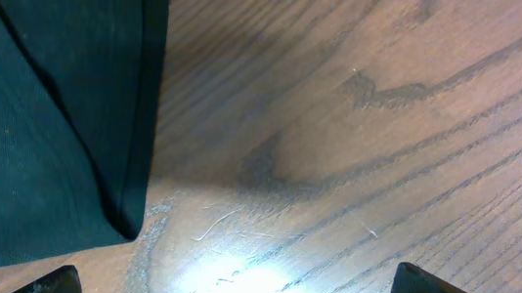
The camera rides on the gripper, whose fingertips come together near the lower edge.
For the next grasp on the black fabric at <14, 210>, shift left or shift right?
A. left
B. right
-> A
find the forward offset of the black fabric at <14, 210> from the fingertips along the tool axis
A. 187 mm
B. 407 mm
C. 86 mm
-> C
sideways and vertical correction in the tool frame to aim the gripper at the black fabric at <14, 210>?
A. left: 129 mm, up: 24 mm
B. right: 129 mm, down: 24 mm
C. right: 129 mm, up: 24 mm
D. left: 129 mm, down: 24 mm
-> D
